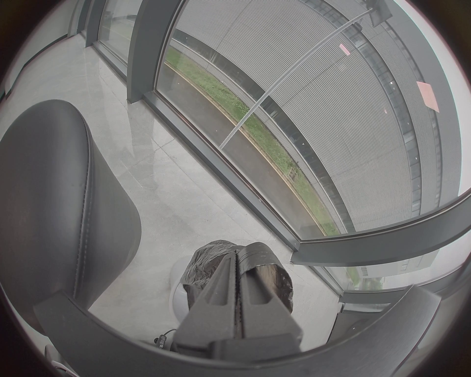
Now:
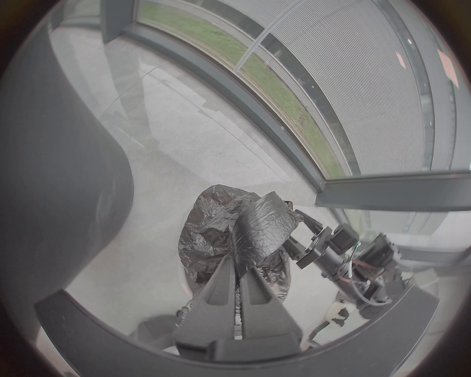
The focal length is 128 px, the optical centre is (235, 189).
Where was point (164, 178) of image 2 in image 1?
[163, 234]
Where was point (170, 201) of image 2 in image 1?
[165, 252]
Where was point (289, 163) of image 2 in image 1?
[265, 227]
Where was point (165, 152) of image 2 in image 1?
[167, 215]
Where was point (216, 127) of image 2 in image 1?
[207, 200]
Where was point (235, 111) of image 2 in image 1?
[223, 186]
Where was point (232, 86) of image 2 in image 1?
[222, 167]
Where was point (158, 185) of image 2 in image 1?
[158, 239]
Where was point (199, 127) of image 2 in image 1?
[193, 198]
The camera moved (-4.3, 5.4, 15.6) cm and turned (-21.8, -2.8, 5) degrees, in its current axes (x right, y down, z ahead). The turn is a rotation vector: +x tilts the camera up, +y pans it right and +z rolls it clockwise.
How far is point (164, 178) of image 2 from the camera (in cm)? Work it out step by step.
In image 1: (163, 234)
Lens distortion: too large to triangulate
Estimated depth ≈ 35.0 cm
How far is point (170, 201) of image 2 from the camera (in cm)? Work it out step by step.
In image 1: (165, 252)
Lens distortion: too large to triangulate
Estimated depth ≈ 35.8 cm
